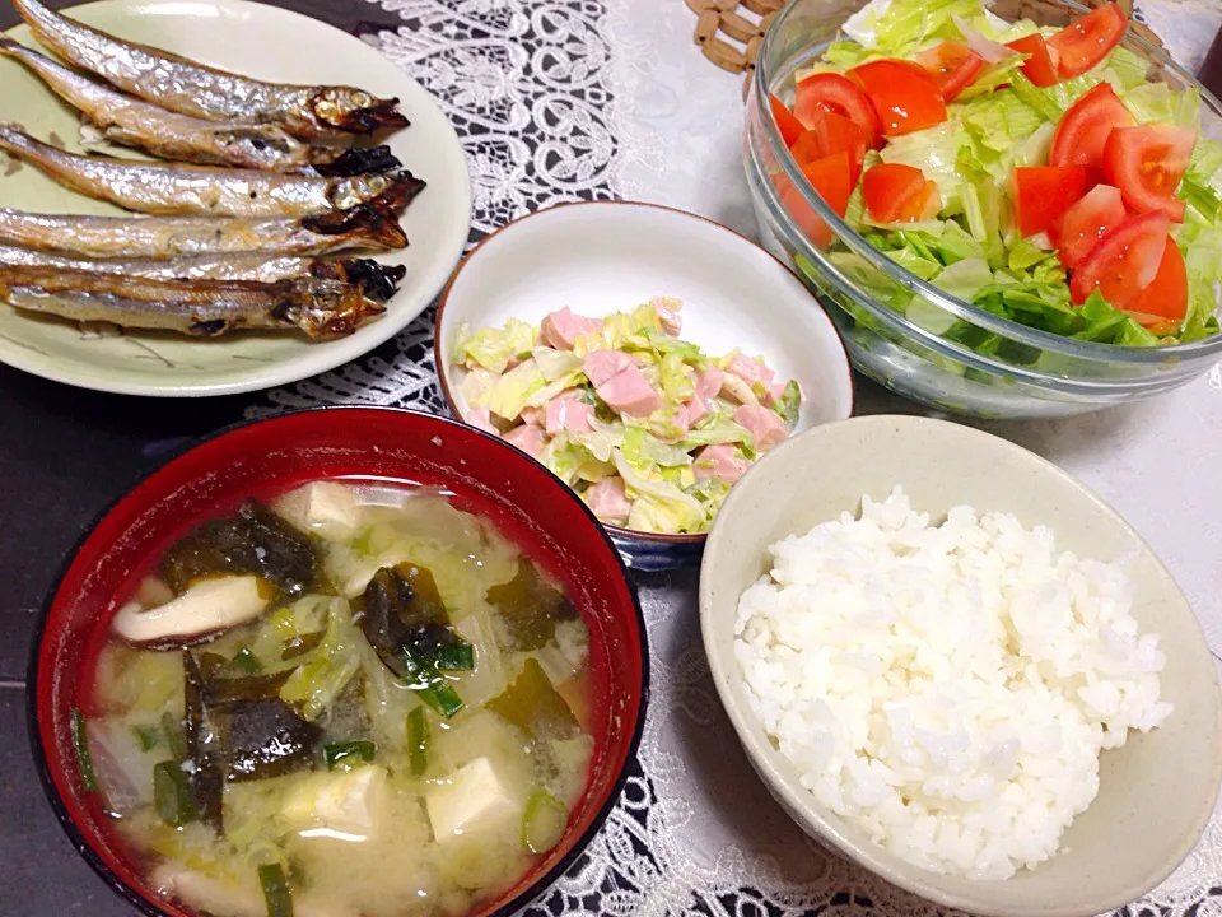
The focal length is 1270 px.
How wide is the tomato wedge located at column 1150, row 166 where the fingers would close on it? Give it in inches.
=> 1
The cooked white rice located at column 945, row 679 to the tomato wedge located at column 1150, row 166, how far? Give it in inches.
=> 7
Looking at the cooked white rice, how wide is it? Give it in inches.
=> 4
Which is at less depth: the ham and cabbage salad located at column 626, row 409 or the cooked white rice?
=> cooked white rice
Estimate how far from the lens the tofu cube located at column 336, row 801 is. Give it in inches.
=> 10
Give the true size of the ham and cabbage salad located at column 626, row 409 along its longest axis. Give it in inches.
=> 4
